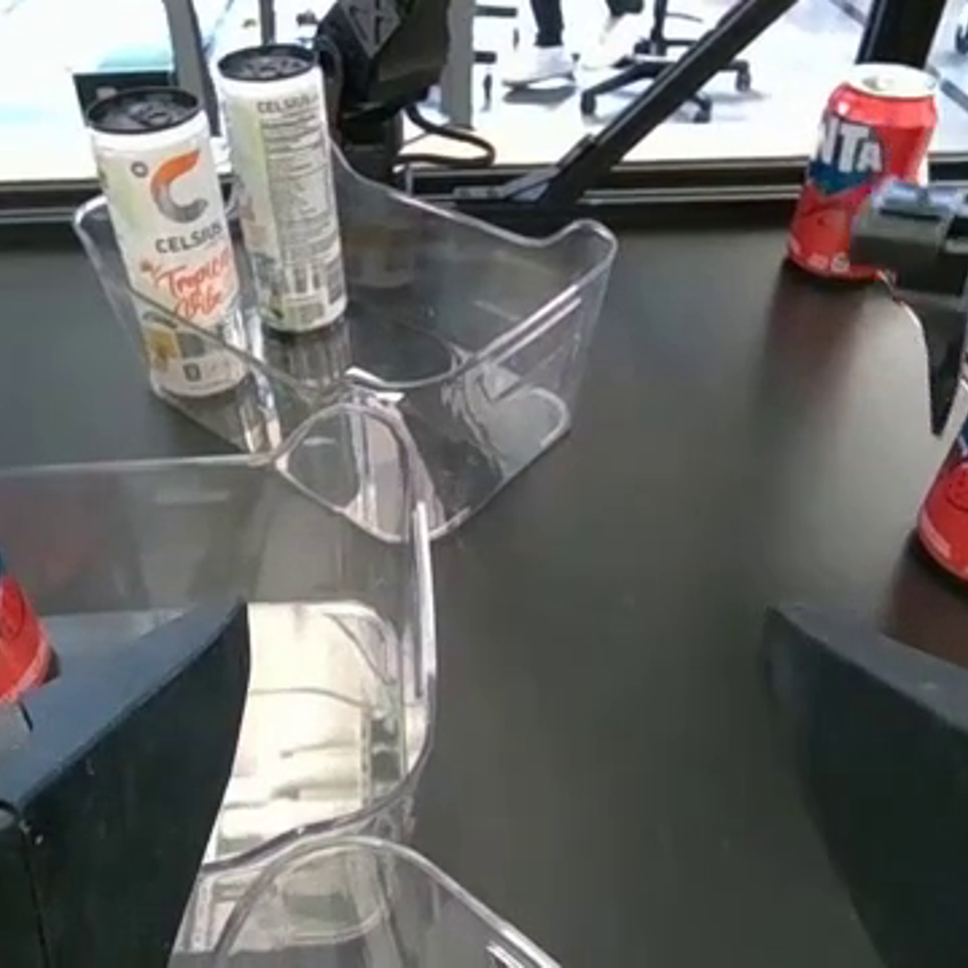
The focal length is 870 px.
Question: How far ahead, along the approach direction, is the silver can seen at (146, 122) from the gripper fingers? Round it.
Answer: 0.35 m

Question: For alignment with the silver can seen at (146, 122), is a left correction of the hand required? True or false?
Answer: true

